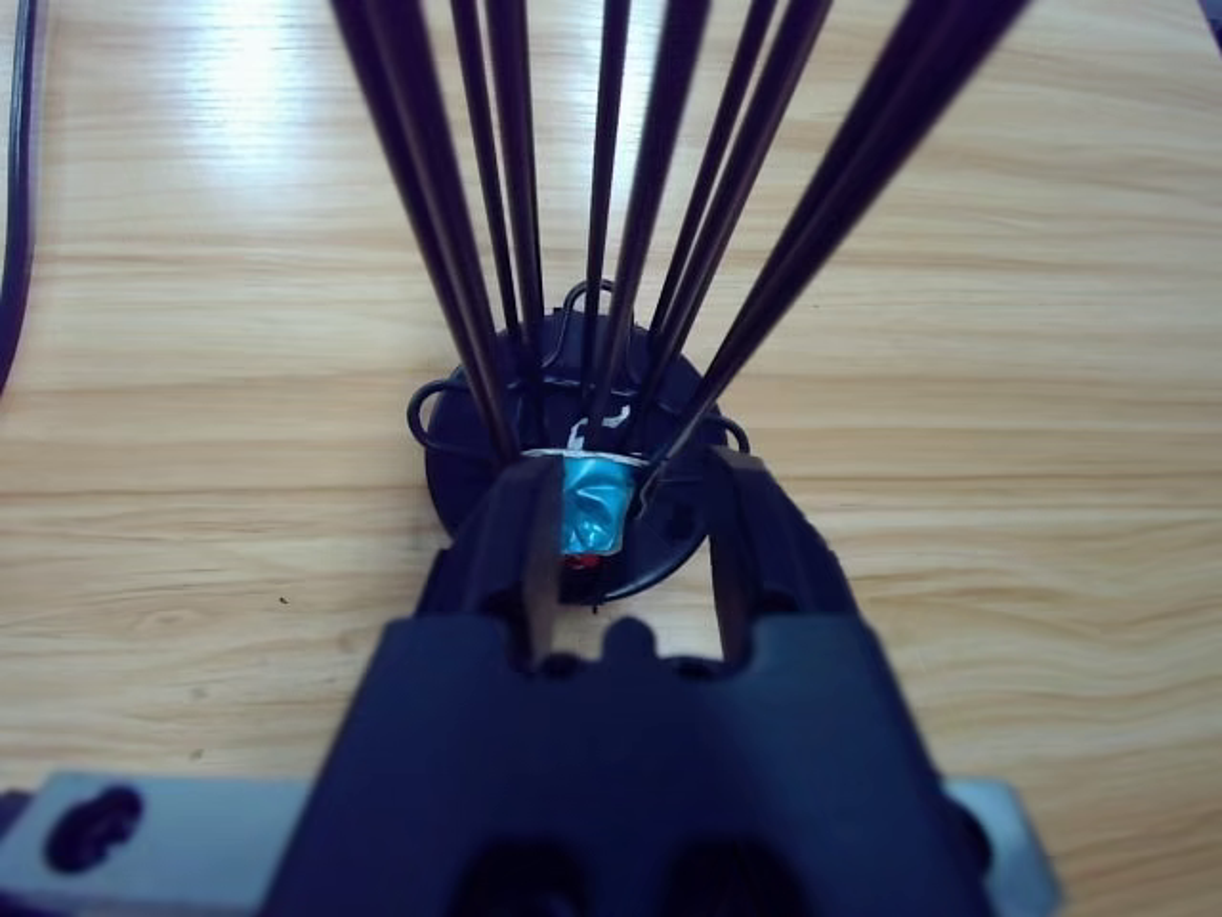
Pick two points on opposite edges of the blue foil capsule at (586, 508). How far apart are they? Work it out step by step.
Physical size ~ 2.6 cm
Opposite edges: (581, 555), (593, 454)
Apparent size = sqrt((593 - 581)**2 + (555 - 454)**2) = 102 px
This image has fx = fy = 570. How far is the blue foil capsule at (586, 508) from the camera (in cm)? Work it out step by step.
Distance from the camera = focal length * physical size / apparent size = 570 * 2.6 / 102 = 14.5 cm
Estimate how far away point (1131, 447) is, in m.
0.252
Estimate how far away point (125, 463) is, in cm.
19.6
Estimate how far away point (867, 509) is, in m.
0.229
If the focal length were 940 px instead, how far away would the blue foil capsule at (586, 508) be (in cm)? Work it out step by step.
Distance from the camera = focal length * physical size / apparent size = 940 * 2.6 / 102 = 24.0 cm
